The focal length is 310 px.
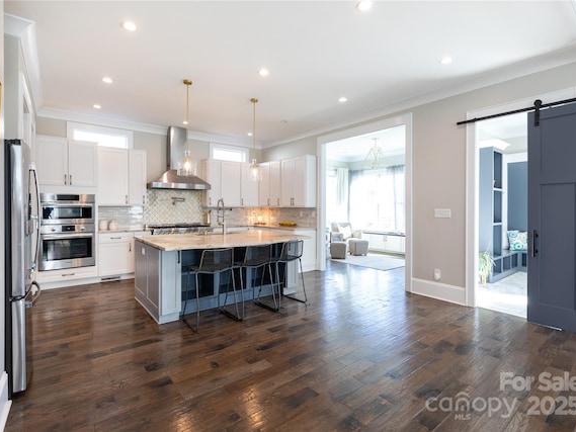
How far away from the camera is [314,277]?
5.70m

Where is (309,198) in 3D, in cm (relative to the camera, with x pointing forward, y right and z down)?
(632, 42, -35)

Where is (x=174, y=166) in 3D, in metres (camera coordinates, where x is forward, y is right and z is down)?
(6.12, -2.29, -1.00)

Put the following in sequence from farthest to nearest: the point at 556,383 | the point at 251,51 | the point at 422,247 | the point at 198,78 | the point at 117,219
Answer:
the point at 117,219 → the point at 422,247 → the point at 198,78 → the point at 251,51 → the point at 556,383

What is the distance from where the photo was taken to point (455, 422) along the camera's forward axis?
190 cm

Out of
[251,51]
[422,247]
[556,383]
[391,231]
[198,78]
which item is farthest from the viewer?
[391,231]

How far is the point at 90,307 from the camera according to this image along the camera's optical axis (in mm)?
3886

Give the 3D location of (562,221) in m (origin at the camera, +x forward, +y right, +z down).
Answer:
(3.31, 2.88, 0.05)

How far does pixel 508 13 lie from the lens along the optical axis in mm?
2639

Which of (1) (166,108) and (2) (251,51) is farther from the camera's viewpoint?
(1) (166,108)

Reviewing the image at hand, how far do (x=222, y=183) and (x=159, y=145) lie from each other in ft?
4.87

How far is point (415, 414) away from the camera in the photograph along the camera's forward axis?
6.42 feet

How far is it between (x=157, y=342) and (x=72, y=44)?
3043 mm

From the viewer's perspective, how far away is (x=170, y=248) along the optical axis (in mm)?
3102

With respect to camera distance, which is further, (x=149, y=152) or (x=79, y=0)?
(x=149, y=152)

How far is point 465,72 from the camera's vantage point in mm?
3724

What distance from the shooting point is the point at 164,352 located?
2707 millimetres

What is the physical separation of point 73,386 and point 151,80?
3.42 m

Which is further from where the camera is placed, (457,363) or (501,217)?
(501,217)

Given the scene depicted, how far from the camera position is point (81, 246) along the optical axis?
16.0 ft

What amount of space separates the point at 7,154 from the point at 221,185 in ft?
15.7

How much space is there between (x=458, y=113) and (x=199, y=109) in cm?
384

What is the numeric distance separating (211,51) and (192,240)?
2126mm
